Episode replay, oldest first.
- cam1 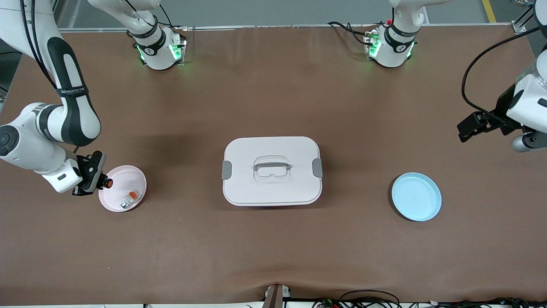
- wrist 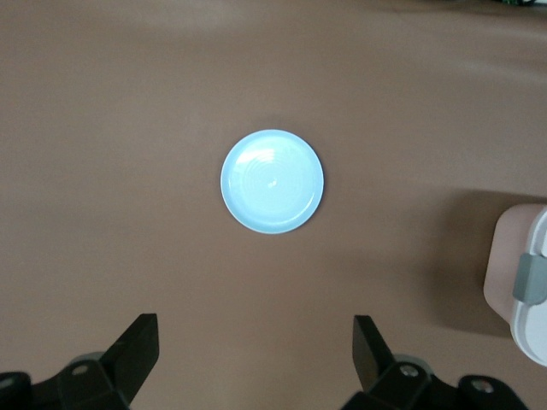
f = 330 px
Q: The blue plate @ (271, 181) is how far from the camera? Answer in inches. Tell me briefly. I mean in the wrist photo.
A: Around 24 inches.
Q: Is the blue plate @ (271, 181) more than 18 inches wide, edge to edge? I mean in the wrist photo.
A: no
